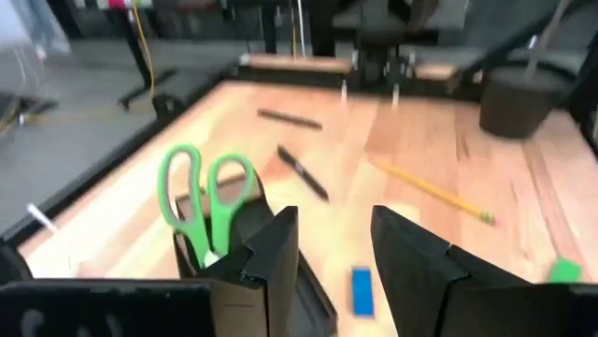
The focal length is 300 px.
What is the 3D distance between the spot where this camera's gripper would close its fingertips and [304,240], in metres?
0.27

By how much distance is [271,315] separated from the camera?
7.1cm

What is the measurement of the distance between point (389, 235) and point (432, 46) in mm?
903

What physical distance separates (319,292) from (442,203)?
210 millimetres

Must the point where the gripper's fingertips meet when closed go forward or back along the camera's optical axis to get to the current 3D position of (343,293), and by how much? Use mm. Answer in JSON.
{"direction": "forward", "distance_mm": 202}

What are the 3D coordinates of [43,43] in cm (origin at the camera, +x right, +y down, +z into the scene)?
(-341.2, -168.4, 395.3)

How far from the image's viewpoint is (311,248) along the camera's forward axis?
14.07 inches

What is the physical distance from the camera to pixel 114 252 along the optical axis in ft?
1.21

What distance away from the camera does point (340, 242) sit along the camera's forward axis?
0.36 metres

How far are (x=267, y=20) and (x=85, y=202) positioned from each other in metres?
2.49

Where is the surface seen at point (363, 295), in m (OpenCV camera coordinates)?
(0.061, 0.124, 0.302)

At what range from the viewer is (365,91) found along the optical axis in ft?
2.10

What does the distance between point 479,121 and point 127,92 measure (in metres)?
3.21

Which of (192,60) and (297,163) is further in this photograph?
(192,60)

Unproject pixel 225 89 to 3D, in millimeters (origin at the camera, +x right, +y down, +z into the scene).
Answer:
(-182, -195, 720)

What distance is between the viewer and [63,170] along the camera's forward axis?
1.99m

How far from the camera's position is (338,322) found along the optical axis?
0.29 meters

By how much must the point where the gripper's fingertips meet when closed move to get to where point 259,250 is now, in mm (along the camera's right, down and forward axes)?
(-20, 0, -37)

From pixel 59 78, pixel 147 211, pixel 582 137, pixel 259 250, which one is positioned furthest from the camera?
pixel 59 78

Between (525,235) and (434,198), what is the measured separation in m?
0.11

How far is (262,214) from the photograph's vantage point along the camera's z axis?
395 mm

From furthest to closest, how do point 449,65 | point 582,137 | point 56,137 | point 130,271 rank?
point 56,137 > point 449,65 > point 582,137 > point 130,271

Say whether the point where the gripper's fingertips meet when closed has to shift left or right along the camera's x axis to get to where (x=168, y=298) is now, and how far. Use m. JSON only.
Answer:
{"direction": "left", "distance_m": 0.025}

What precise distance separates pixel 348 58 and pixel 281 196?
0.69 m

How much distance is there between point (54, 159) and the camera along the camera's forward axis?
209.0 cm

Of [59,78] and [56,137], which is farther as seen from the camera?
[59,78]
